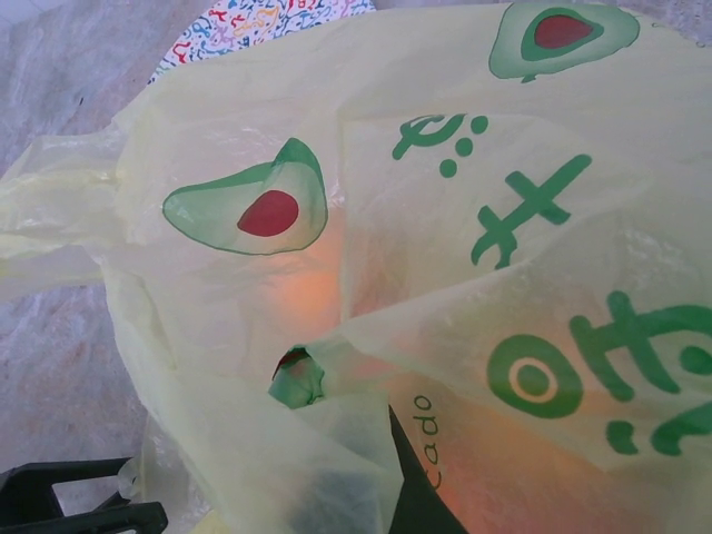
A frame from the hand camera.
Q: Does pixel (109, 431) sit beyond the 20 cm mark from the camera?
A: yes
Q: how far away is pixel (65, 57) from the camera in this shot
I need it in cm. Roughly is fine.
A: Approximately 51 cm.
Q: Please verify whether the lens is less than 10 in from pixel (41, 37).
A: no
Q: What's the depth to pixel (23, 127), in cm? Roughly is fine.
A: About 51 cm.
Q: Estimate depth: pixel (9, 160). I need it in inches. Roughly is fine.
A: It's 20 in away.
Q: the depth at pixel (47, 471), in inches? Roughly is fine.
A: Pixel (47, 471) sits about 11 in away.
